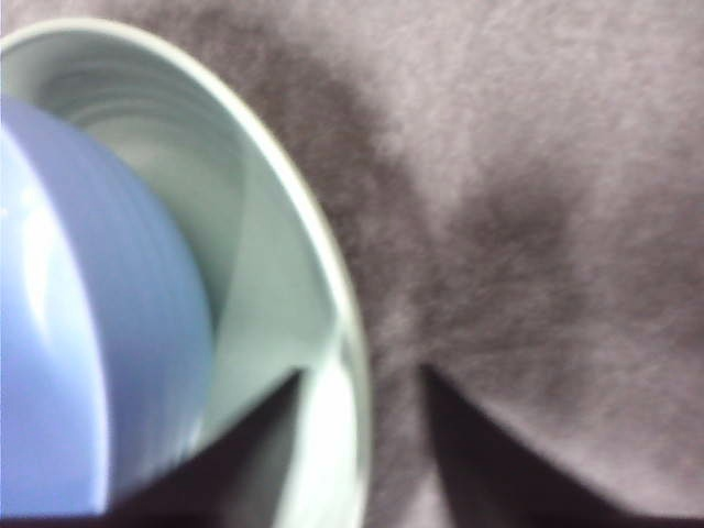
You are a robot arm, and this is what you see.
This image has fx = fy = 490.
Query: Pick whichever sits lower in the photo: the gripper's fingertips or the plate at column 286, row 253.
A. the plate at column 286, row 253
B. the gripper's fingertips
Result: B.
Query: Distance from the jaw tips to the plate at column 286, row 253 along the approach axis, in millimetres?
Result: 8 millimetres
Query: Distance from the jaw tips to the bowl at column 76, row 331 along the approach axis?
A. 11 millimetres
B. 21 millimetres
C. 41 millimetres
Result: B.
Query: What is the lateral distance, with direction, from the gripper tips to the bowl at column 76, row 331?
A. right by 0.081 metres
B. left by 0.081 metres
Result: B.
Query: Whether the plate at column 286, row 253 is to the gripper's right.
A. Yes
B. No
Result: B.
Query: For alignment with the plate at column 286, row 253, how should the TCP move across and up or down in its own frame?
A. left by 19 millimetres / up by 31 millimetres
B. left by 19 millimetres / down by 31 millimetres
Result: A.
